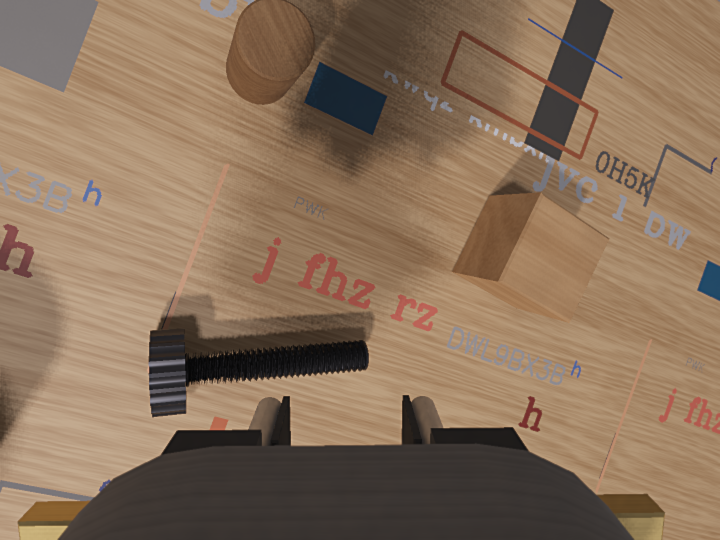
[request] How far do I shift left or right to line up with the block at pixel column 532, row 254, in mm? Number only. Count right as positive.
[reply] 91
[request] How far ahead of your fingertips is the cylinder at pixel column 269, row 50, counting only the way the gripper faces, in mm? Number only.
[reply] 99
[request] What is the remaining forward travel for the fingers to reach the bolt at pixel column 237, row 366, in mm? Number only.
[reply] 111
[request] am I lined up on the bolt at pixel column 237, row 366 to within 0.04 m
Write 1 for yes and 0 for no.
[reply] 0
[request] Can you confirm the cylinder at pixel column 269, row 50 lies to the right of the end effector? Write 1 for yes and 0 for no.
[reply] 0
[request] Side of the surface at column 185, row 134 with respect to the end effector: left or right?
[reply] left
